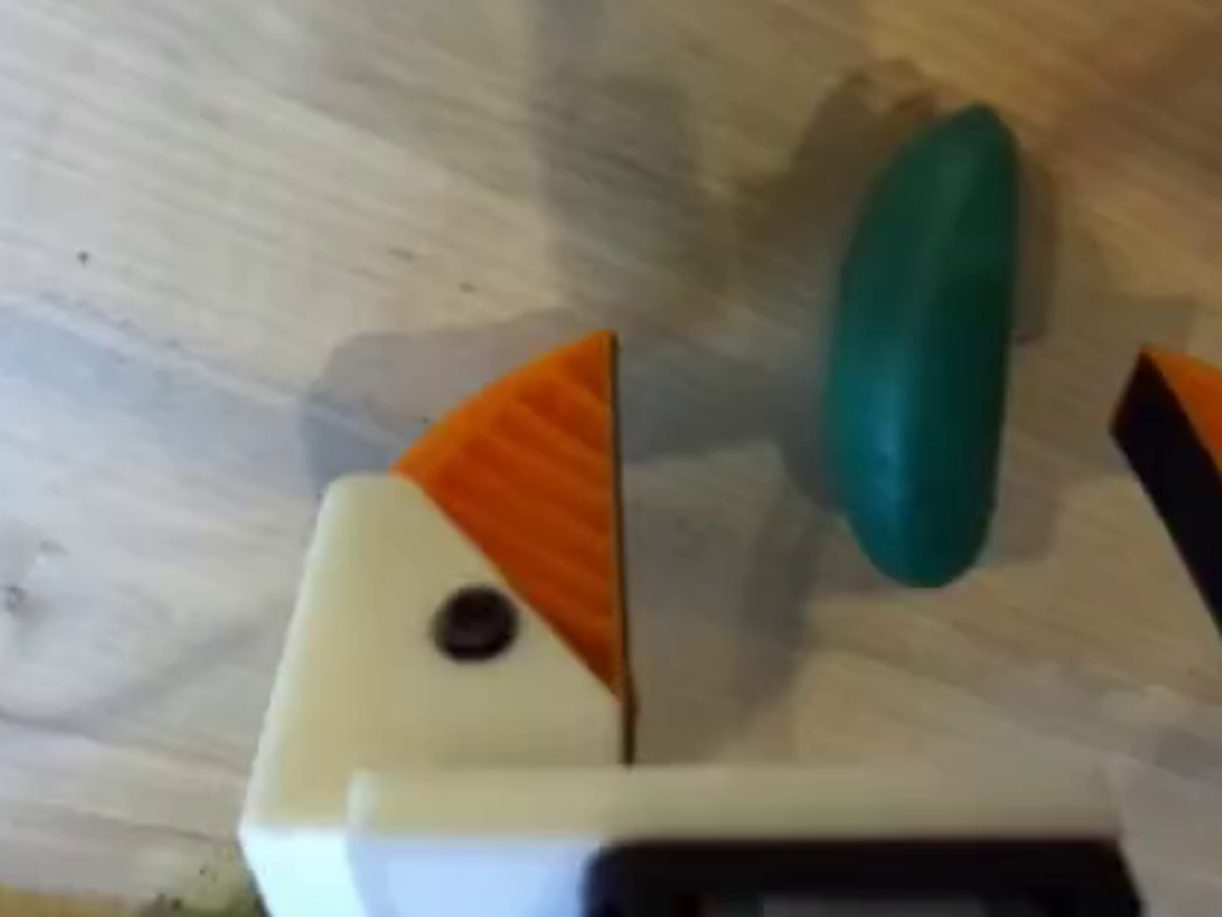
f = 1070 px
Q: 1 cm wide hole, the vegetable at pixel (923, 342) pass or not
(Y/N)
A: N
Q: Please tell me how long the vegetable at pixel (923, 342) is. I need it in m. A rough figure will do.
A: 0.08 m
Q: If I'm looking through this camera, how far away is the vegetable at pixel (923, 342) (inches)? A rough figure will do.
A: 7 in
